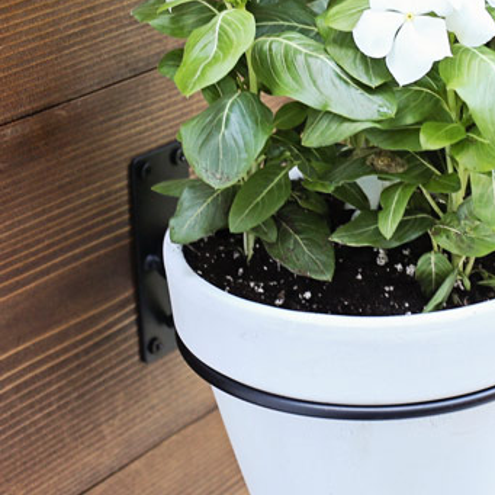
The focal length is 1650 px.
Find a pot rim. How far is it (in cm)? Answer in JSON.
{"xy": [382, 322], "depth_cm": 58.5}
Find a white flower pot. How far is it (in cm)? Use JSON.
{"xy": [376, 402], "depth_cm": 59.9}
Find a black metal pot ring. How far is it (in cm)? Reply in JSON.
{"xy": [369, 410], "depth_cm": 59.9}
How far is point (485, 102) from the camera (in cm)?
55.7
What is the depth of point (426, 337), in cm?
58.9
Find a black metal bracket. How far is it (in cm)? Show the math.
Pixel: (150, 244)
Edge pixels: (153, 151), (153, 360)
Size in the image = 360 - 151 = 209 px
Actual size: about 9.4 cm
Distance from the camera = focal length * actual size / size in the image = 1650 * 9.4 / 209 = 74.2 cm
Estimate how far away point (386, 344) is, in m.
0.59
